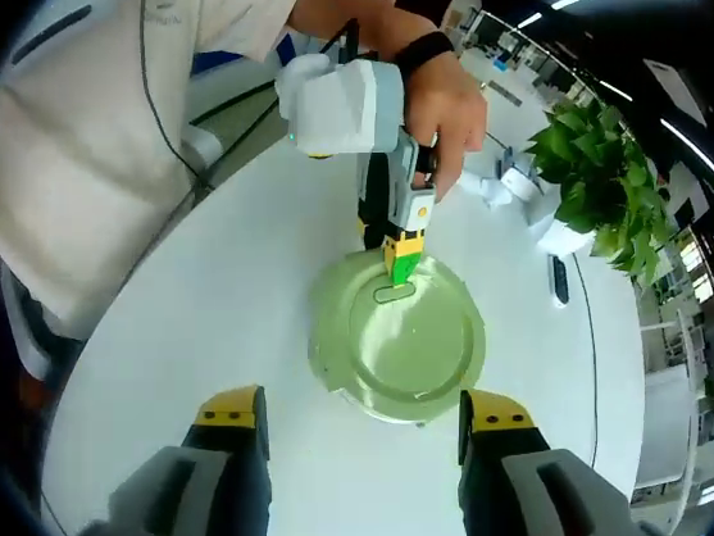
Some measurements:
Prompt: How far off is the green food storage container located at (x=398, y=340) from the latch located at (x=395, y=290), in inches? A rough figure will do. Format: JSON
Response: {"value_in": 2}

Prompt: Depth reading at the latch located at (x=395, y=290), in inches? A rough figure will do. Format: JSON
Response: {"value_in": 10}

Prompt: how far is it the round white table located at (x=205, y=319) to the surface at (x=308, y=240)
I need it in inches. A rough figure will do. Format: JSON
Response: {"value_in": 6}

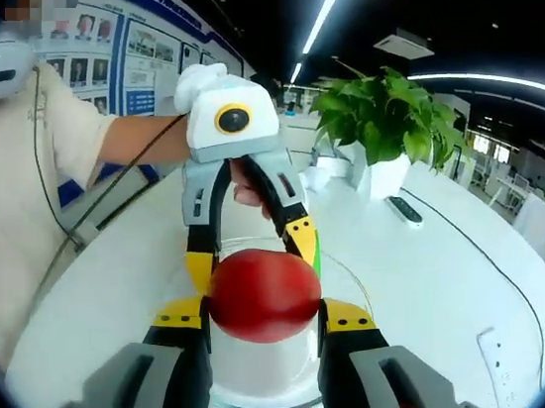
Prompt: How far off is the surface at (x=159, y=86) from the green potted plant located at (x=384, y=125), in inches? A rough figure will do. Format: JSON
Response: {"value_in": 98}

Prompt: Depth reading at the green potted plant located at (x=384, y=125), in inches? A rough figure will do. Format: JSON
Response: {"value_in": 14}

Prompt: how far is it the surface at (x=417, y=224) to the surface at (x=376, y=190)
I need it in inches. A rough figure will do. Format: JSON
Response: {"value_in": 5}

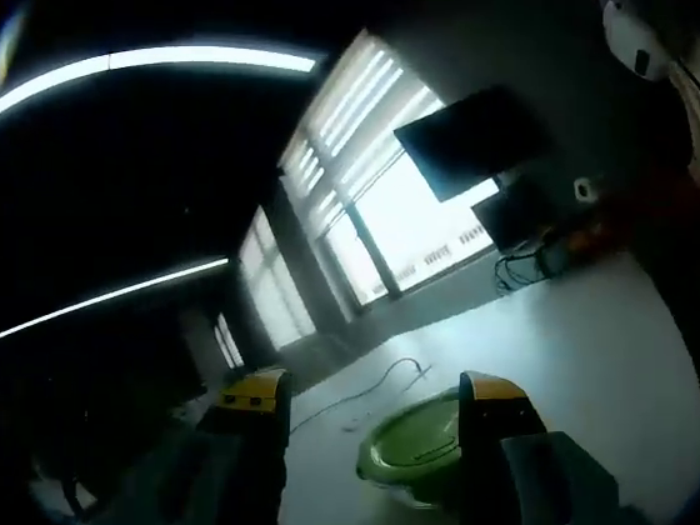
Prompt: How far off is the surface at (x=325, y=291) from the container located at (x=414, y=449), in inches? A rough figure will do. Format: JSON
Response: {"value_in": 90}

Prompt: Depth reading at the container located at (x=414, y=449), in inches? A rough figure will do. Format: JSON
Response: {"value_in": 8}

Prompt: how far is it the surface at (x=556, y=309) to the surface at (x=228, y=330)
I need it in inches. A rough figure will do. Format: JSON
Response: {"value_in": 201}

